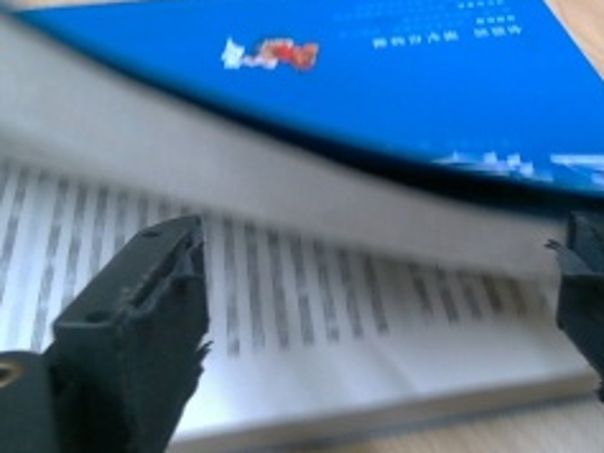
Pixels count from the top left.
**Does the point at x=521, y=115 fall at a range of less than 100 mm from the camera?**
no

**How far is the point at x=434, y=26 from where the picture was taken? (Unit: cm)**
roughly 20.0 cm

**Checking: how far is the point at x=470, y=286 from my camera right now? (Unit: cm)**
roughly 16.5 cm

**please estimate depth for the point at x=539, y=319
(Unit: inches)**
roughly 6.2 in

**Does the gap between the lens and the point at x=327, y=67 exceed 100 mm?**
yes

